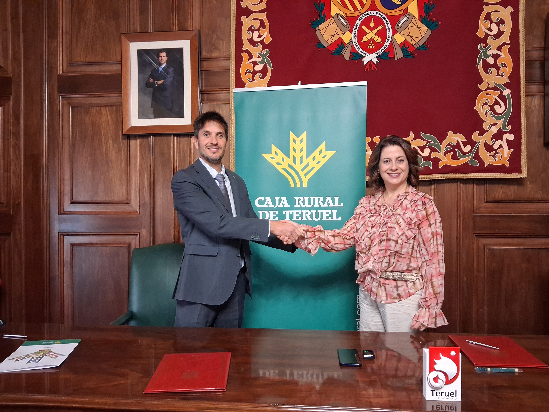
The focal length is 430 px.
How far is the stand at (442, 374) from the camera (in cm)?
126.0
